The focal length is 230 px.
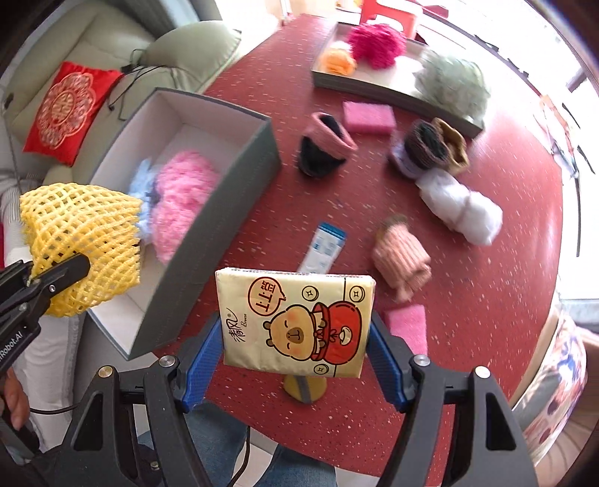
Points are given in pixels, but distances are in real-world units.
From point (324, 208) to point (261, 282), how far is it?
0.18 meters

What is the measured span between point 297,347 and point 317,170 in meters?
0.20

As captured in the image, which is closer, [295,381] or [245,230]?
[295,381]

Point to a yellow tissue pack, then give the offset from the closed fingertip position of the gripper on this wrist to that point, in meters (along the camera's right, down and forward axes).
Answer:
(296, 322), offset (0.000, -0.007, -0.031)

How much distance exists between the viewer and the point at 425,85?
0.718ft

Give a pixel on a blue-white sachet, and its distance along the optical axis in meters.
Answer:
[324,247], 0.258 meters

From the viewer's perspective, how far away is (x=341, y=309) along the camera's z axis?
0.311 feet

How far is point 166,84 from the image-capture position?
0.42 meters

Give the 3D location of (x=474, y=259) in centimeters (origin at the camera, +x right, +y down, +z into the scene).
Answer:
(23.9, 0.5, 23.7)

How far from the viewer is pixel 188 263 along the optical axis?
7.98 inches

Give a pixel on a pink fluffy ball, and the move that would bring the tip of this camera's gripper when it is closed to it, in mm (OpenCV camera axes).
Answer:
[184,202], offset (-113, -91, 84)

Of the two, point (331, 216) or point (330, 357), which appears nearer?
point (330, 357)

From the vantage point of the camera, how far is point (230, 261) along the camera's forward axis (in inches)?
10.55

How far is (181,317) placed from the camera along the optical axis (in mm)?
245

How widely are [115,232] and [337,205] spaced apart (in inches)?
8.99

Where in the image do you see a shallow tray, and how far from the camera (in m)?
(374, 94), 0.262 m

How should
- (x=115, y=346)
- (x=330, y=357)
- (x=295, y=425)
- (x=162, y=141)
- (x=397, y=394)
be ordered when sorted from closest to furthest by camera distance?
(x=397, y=394), (x=330, y=357), (x=115, y=346), (x=295, y=425), (x=162, y=141)

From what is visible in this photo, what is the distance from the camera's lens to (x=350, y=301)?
94 mm

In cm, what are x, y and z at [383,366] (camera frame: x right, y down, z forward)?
(3.5, 4.3, 7.7)

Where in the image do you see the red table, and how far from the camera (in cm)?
[487,300], 22.8 cm

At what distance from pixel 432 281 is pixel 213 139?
1.134 feet

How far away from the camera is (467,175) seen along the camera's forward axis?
24.9 cm
